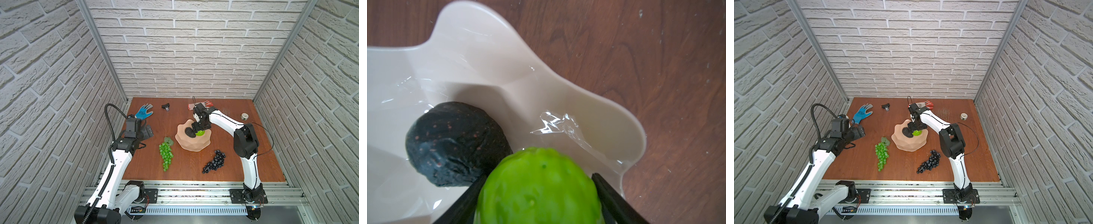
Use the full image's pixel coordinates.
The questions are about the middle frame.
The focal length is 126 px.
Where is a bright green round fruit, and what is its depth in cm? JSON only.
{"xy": [537, 193], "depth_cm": 6.2}
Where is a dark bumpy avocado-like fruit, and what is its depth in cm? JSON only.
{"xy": [454, 143], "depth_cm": 8.1}
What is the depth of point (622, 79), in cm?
12.4
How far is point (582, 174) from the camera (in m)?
0.074
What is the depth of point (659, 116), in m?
0.131
